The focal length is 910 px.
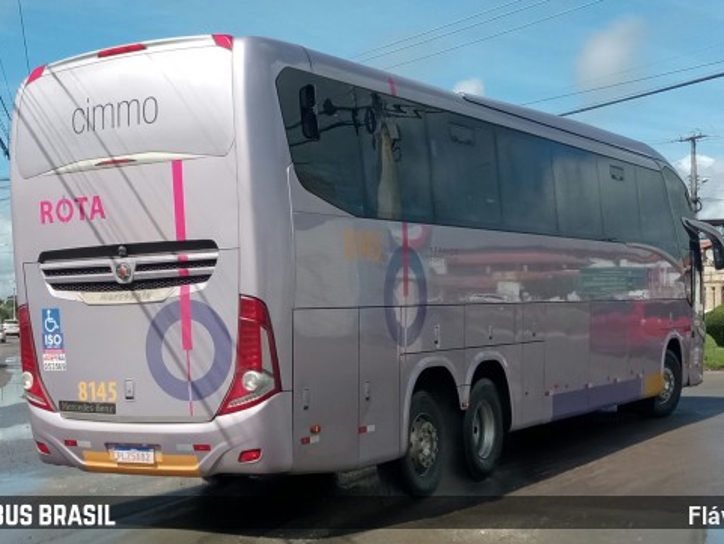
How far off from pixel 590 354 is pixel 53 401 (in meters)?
6.74

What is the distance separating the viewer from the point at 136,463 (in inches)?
275

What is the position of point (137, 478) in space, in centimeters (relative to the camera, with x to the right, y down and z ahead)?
(-245, 226, 997)

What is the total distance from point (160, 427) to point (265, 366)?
1015 millimetres

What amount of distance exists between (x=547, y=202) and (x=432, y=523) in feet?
14.6

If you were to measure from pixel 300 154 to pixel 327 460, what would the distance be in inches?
93.4

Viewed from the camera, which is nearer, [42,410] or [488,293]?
[42,410]

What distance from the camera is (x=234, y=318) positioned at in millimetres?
6652

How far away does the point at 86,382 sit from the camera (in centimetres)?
734

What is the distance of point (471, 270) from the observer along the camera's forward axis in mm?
9016

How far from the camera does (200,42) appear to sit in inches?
275

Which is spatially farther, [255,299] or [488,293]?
[488,293]

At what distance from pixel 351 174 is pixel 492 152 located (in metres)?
2.60

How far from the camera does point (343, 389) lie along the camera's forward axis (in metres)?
7.22

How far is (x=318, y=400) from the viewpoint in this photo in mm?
6968

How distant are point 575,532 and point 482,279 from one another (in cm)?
286

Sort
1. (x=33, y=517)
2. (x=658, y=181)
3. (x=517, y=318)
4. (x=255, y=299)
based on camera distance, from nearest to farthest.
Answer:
1. (x=255, y=299)
2. (x=33, y=517)
3. (x=517, y=318)
4. (x=658, y=181)

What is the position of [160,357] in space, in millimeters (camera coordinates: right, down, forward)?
(-1539, 655, 6957)

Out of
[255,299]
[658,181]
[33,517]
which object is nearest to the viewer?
[255,299]

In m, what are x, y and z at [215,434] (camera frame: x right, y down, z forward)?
(-1.07, 1.19, 6.68)

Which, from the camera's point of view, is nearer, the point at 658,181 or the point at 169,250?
the point at 169,250

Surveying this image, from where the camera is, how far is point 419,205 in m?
8.34

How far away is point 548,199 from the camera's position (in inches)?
418
